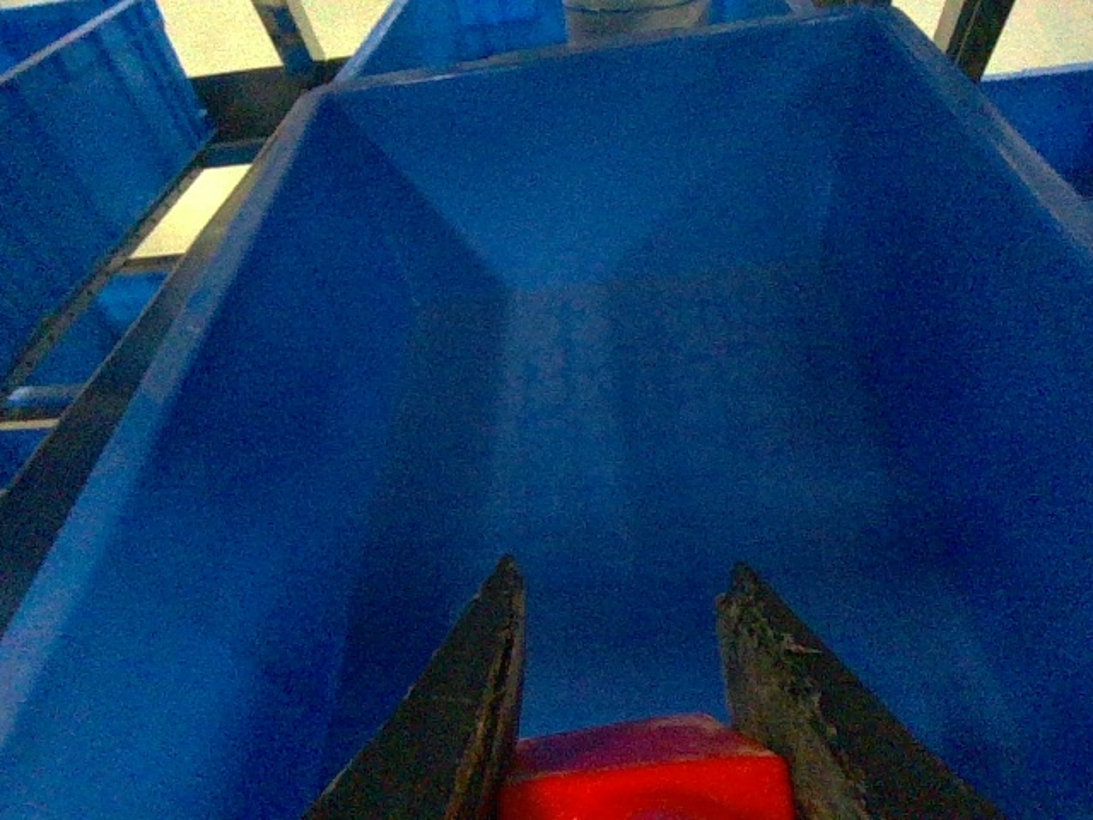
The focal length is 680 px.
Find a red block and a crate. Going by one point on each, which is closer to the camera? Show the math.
Red block: at (680, 767), depth ≈ 7.2 cm
Crate: at (753, 308), depth ≈ 49.1 cm
Depths: 7.2 < 49.1
Answer: red block
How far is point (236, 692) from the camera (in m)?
0.26
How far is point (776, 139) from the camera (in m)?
0.45
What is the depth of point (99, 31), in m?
0.70
